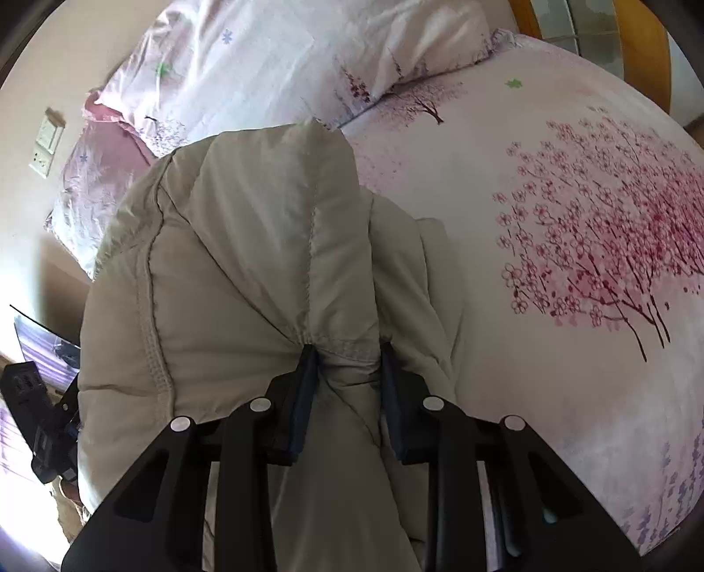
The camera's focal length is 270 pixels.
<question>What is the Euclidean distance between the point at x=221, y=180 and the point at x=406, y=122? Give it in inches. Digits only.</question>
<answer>8.0</answer>
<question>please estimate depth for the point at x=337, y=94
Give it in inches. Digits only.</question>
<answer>10.1</answer>
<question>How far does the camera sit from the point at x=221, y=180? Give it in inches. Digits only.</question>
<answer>5.2</answer>
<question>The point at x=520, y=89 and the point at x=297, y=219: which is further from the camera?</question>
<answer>point at x=520, y=89</answer>
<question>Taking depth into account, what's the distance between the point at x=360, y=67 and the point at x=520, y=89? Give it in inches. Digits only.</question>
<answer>7.0</answer>
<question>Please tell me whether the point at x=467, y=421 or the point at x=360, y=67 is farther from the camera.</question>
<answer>point at x=360, y=67</answer>
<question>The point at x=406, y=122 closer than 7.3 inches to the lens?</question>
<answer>No.</answer>
